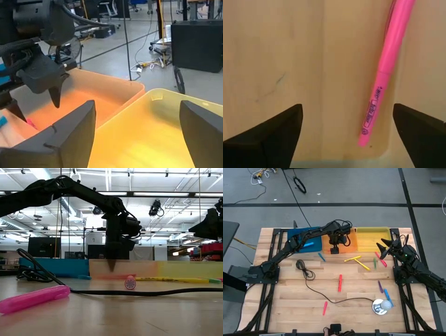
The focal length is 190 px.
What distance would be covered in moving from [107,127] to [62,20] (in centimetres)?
16.2

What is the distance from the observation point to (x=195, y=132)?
0.286ft

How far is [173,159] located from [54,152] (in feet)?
0.861

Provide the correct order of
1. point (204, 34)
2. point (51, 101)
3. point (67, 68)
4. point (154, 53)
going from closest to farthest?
point (67, 68), point (51, 101), point (204, 34), point (154, 53)

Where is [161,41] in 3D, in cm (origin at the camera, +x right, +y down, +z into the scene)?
(84.4, -70.7, 318.2)

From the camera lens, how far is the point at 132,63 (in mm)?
2988

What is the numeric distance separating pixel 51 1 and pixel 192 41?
2.293 m

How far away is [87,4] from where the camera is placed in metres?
4.899

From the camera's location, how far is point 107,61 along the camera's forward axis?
3.351 m

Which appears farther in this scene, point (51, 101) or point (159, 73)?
point (159, 73)

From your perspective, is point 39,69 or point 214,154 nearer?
point 214,154

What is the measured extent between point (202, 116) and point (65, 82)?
451 millimetres

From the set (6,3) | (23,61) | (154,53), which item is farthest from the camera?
(154,53)

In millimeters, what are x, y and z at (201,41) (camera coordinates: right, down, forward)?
(1048, -492, 2185)

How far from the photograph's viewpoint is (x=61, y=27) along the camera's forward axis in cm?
27.0

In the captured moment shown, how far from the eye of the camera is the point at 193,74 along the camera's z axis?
2.312 meters

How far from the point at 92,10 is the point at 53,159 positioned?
5.342 metres

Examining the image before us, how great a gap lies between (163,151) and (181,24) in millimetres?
2255

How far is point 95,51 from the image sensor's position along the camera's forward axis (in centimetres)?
396.2

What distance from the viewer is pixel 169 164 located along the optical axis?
0.274 m

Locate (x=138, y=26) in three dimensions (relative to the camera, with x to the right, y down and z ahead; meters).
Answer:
(0.725, -1.546, 5.096)

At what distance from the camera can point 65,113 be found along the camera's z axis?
17.26 inches

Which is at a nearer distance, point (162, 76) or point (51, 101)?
point (51, 101)
